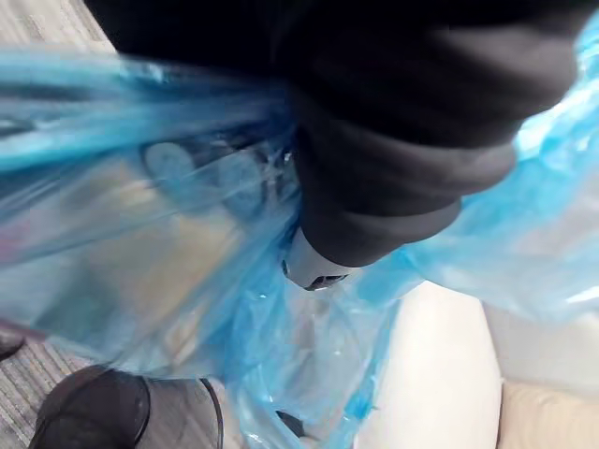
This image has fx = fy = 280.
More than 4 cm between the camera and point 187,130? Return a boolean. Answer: True
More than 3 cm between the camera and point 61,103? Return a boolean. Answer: True
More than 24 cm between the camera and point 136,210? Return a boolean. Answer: False
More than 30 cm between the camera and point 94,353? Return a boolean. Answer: False
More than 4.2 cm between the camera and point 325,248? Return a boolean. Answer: True
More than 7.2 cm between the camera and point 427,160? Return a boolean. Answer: False
